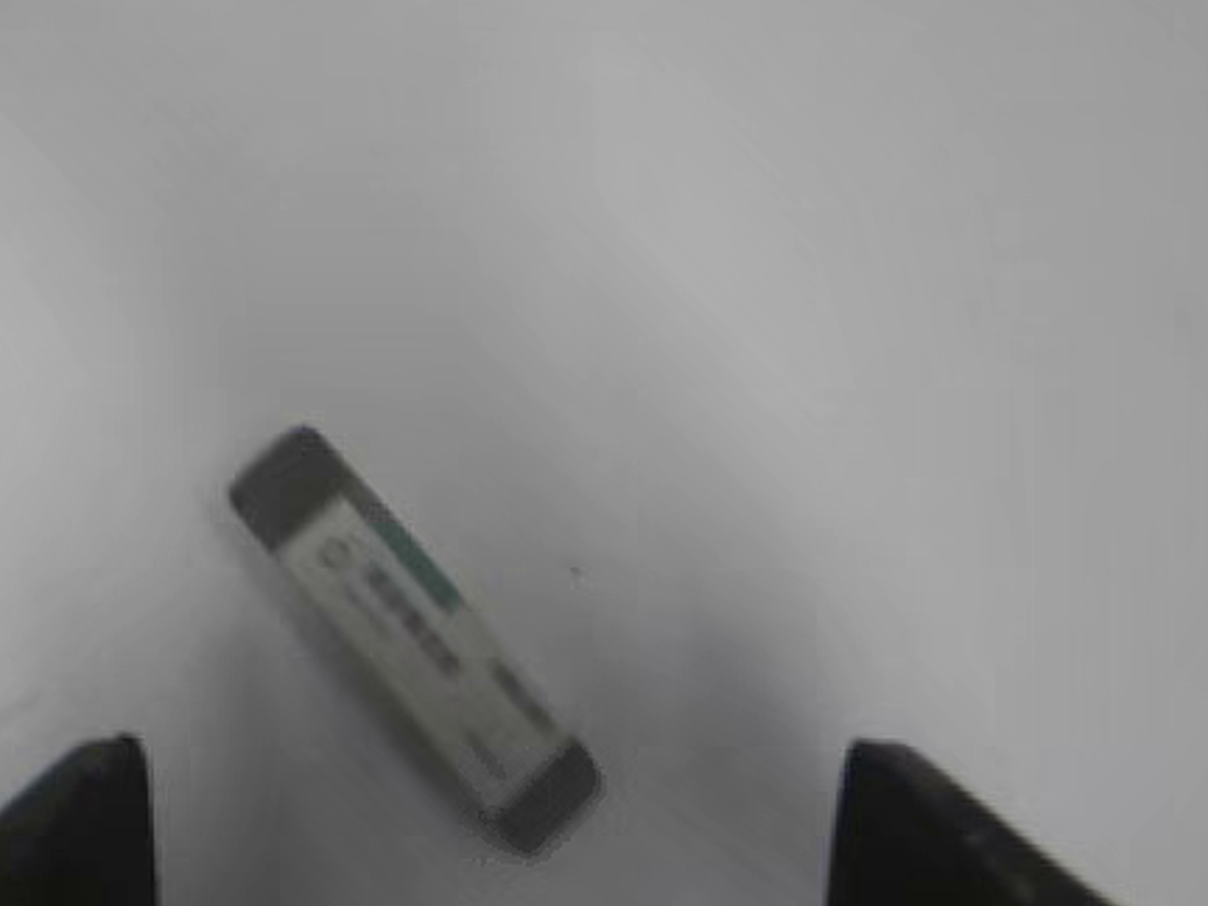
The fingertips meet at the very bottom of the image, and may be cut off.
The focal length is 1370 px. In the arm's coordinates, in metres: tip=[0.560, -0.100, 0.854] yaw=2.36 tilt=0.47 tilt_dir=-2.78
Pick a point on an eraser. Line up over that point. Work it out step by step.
Eraser: pixel (418, 638)
Spot straight below the gripper: (373, 757)
Error right in the image ≈ 0.004 m
Error up in the image ≈ 0.017 m
Image right, in the arm's axes = (cos(yaw), sin(yaw)) = (cos(2.36), sin(2.36)) = (-0.710, 0.704)
Image up, in the arm's axes = (-sin(yaw), cos(yaw)) = (-0.704, -0.710)
Move = error right · image right + error up · image up = 0.004 · (-0.710, 0.704) + 0.017 · (-0.704, -0.710) = (-0.015, -0.009) m
Goal = tip + move = (0.560, -0.100) + (-0.015, -0.009) = (0.545, -0.109) m
Distance to move = √((-0.015)² + (-0.009)²) = 0.017 m
Lined up to begin with (within 0.02 m)? 0.017 < 0.02, so yes
